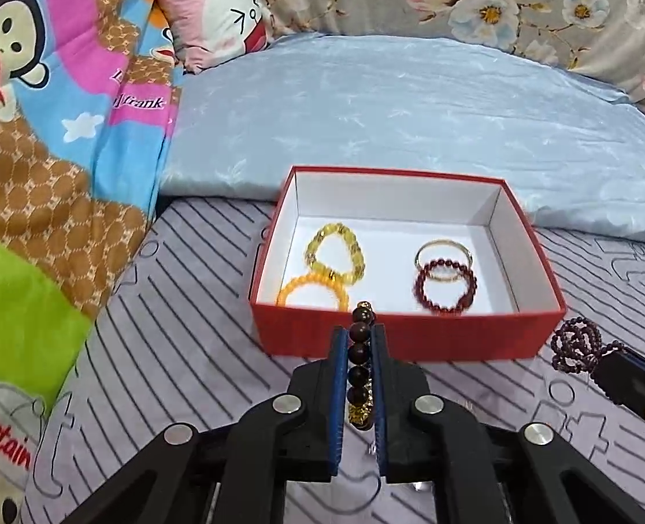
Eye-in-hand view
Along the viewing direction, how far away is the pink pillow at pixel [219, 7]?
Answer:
68.8 centimetres
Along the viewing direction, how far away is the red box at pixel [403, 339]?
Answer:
24.4 centimetres
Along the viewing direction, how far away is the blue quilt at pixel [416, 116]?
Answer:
52.7 centimetres
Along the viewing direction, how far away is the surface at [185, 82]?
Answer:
67.6 centimetres
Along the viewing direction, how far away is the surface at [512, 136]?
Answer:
49.5 centimetres
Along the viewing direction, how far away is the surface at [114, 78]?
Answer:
43.7 centimetres
